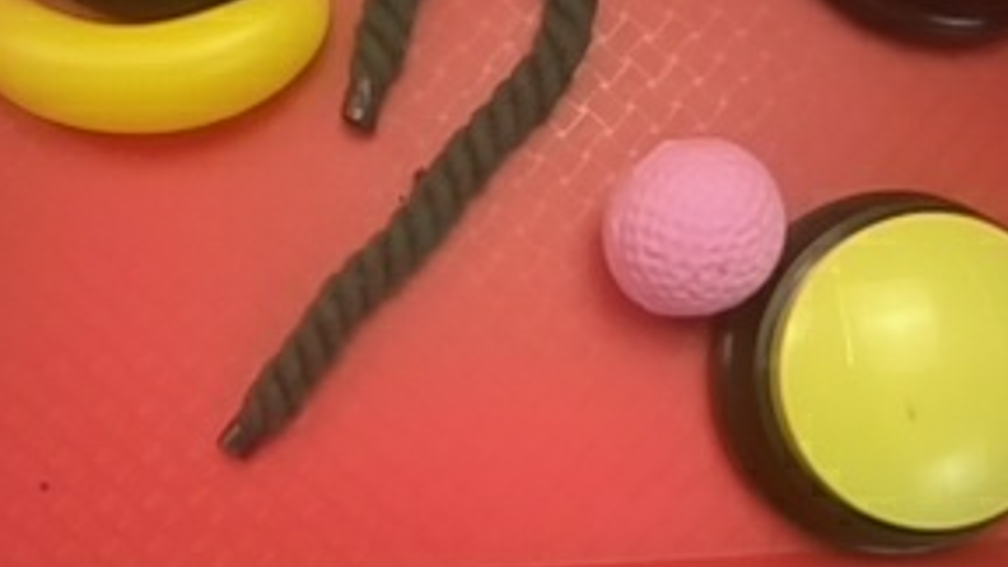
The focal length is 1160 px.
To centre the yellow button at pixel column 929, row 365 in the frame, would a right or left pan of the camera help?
right
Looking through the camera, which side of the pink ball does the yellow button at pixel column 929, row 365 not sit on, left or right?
left
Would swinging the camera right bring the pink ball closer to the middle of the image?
yes
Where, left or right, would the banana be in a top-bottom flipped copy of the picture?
left
